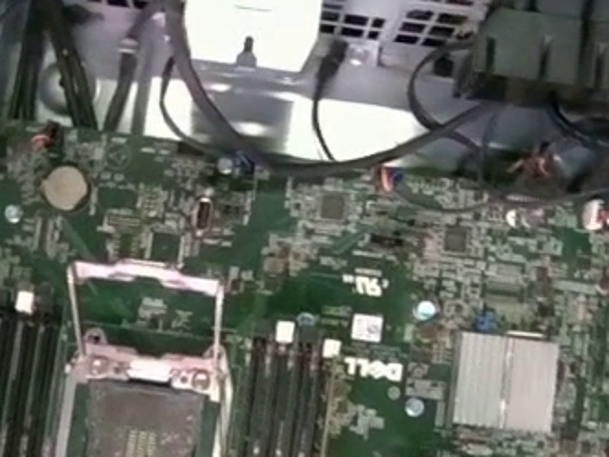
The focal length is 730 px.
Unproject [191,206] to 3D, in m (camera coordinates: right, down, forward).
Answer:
(-0.052, -0.010, 0.336)

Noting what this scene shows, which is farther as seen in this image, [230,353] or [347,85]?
[347,85]

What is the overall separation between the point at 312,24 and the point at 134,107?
0.124 metres

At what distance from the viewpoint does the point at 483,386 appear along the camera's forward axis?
12.72 inches

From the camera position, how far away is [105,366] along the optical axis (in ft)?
1.030

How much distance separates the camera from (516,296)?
1.118 ft

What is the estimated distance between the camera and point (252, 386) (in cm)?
32.1

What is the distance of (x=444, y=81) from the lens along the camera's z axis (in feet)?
1.215

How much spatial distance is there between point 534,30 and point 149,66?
0.179 metres

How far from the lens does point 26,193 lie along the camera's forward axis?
33.1 cm

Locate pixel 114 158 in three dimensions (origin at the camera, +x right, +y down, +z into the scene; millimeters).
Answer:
(-89, -32, 337)

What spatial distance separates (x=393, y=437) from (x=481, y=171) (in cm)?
12.6

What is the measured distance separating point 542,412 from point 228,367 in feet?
0.461

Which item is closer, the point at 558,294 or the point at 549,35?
the point at 549,35

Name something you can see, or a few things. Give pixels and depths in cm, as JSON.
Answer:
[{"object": "open socket", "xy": [138, 443], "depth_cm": 31.5}]

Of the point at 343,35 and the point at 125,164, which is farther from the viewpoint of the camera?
the point at 343,35

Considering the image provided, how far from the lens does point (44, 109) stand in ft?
1.163

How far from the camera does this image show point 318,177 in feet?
1.122
